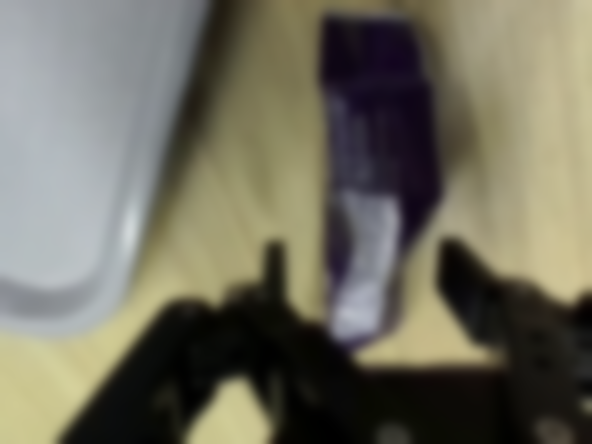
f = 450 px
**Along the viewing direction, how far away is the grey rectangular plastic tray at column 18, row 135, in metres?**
Maybe 0.190 m.

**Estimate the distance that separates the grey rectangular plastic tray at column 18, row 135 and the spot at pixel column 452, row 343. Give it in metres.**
About 0.222 m, straight-line.

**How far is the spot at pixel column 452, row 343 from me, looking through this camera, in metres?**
It's about 0.225 m away.

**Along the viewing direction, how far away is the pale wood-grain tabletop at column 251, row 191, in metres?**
0.194 m, roughly.

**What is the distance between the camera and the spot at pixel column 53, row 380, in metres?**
The camera is 0.269 m from the spot at pixel column 53, row 380.

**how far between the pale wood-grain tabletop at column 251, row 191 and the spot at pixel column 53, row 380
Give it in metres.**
About 0.184 m.

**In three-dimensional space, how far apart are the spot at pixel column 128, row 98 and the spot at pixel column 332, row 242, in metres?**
They're about 0.099 m apart.

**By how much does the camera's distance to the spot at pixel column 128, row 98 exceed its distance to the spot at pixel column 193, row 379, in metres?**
The spot at pixel column 128, row 98 sits 0.064 m further back.

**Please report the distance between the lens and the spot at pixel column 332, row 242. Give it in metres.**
It's 0.177 m away.

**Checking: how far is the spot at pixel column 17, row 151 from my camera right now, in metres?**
Roughly 0.194 m from the viewpoint.

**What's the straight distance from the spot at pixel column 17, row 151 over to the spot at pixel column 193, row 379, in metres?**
About 0.143 m, straight-line.

